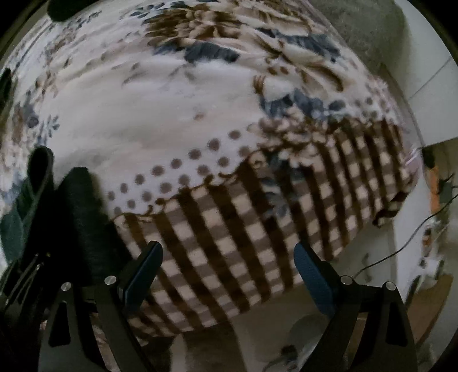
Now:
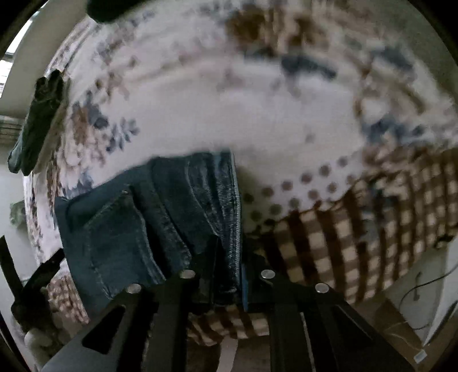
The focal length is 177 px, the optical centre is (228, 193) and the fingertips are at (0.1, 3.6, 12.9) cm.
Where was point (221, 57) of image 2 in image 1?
[135, 52]
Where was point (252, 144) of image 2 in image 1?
[144, 127]
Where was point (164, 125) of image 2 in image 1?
[78, 118]
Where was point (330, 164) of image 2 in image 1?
[220, 138]
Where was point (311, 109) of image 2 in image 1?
[205, 90]
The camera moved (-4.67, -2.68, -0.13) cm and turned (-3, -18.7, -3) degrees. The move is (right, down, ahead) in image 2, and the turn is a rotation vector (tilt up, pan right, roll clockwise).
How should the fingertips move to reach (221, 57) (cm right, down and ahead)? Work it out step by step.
Same point in image 1: (135, 52)
Lens distortion: too large to triangulate
Depth by eye ~ 15.5 cm
Right of the camera ~ -0.8 cm
Down from the camera ~ -15.4 cm
From the fingertips = (right, down, depth) - fingertips = (-0.8, -15.4, 15.5) - (0.1, 3.6, 12.9) = (-0.9, -19.0, 2.6) cm
Would the fingertips close on that exact spot? no
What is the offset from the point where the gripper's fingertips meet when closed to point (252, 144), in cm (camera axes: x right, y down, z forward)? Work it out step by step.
Same point in image 1: (144, 127)
Lens distortion: too large to triangulate
Depth by eye ~ 15.6 cm
Right of the camera ~ 2.2 cm
Down from the camera ~ -4.5 cm
From the fingertips = (right, down, depth) - fingertips = (2.2, -4.5, 15.6) - (0.1, 3.6, 12.9) = (2.1, -8.1, 2.7) cm
Would the fingertips close on that exact spot? no
